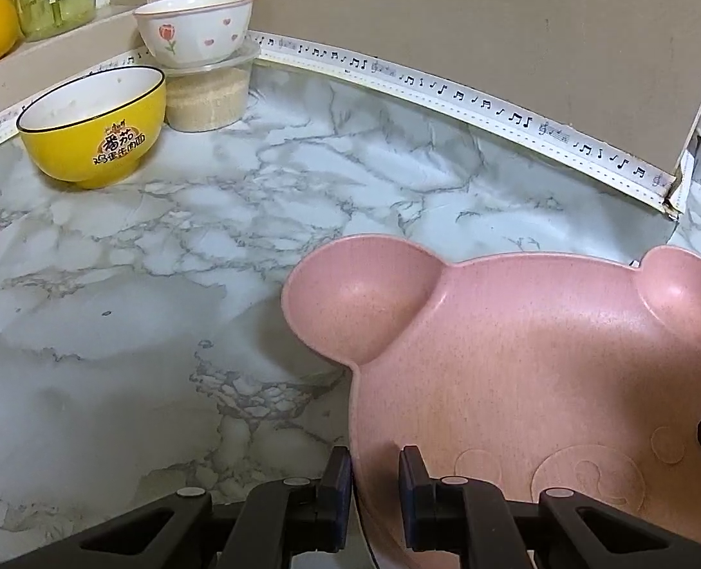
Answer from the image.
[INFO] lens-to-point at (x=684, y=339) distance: 201 mm
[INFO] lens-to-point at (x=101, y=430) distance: 215 mm
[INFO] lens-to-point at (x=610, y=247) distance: 330 mm
